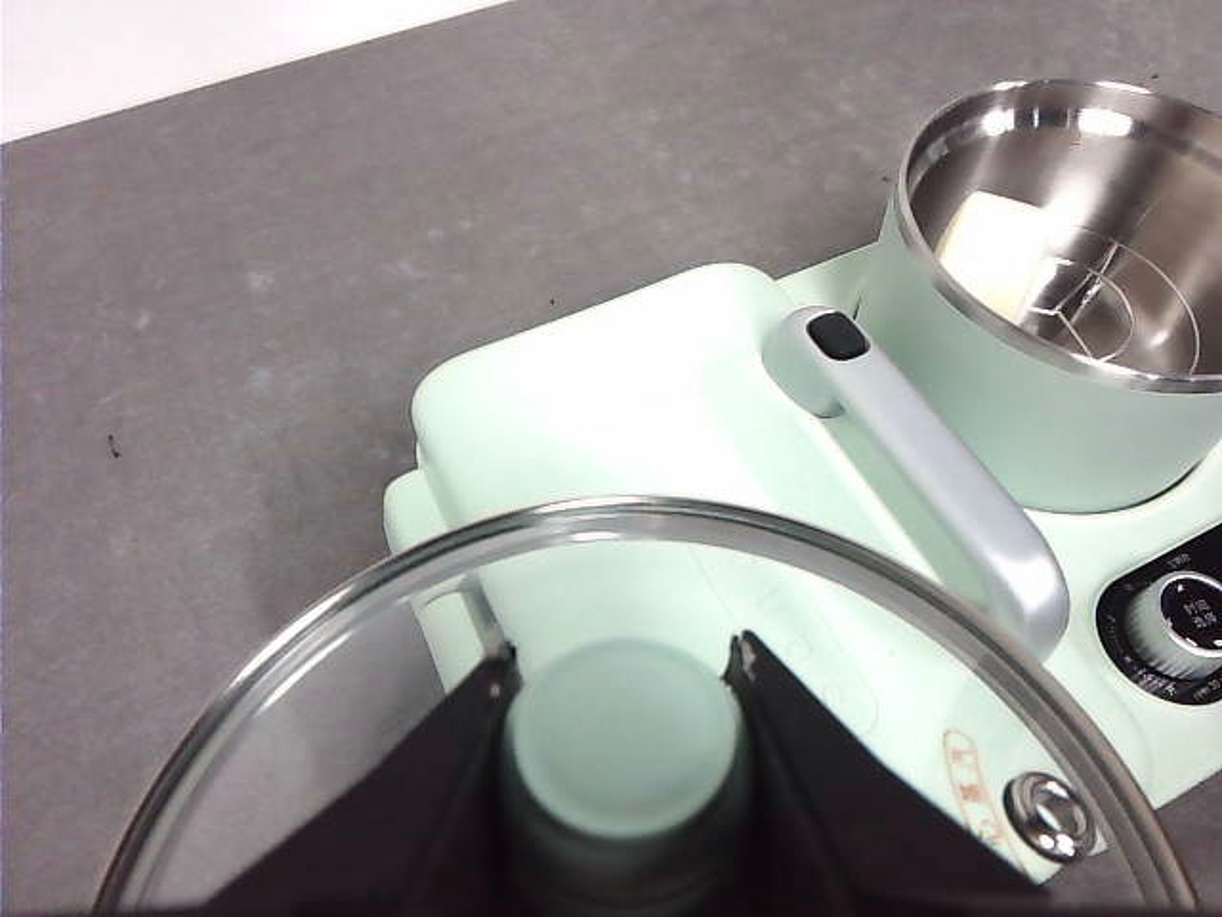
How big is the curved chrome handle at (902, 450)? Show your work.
True span ≈ 13.8 cm
Edge pixels: (790, 315), (1059, 637)
Span in pixels = √((1059 - 790)² + (637 - 315)²) = 420 px
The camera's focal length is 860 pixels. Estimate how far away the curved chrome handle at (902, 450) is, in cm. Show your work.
Distance from the camera = focal length · true span / span in pixels = 860 · 13.8 / 420 = 28.3 cm
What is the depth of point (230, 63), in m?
0.59
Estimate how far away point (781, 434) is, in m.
0.32
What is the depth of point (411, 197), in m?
0.53
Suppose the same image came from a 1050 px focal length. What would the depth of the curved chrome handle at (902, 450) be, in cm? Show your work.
Distance from the camera = focal length · true span / span in pixels = 1050 · 13.8 / 420 = 34.5 cm
